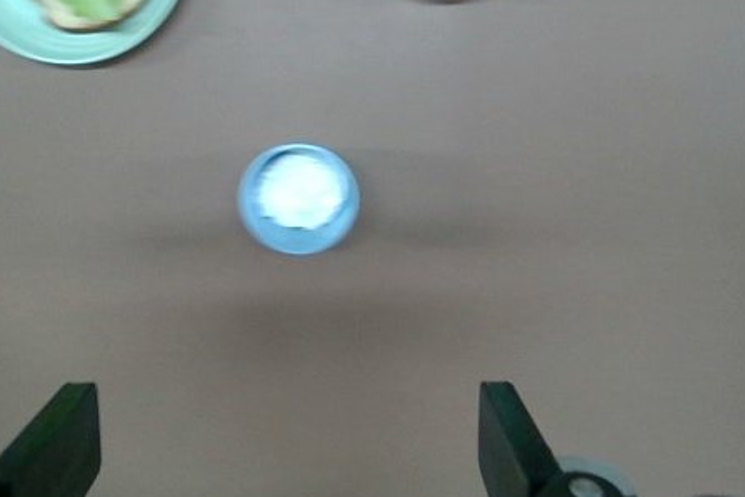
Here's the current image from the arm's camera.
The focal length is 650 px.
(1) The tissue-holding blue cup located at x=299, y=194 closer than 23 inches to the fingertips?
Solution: Yes.
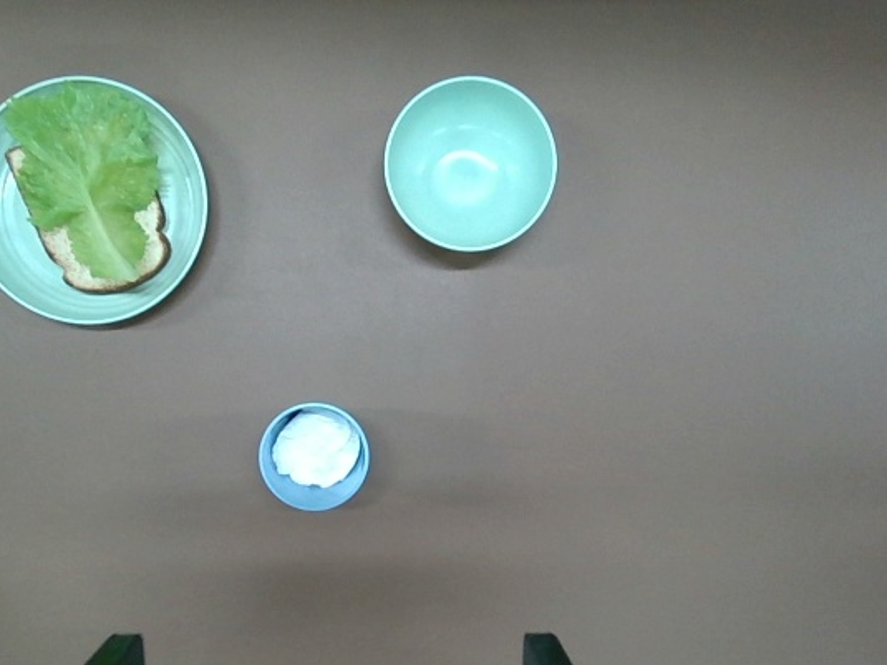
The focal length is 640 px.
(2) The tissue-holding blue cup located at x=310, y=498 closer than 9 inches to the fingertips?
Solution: No.
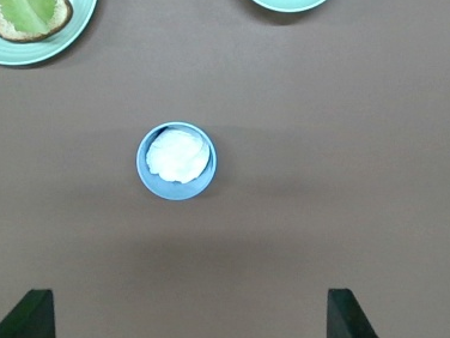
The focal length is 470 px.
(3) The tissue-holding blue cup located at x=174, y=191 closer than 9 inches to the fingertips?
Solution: No.
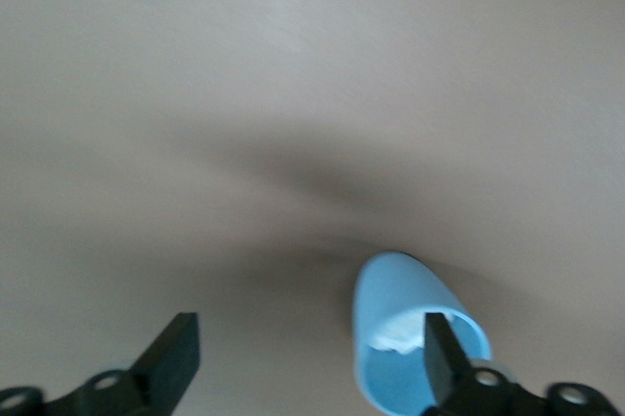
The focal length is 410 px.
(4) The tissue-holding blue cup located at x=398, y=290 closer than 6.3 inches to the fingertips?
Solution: Yes.
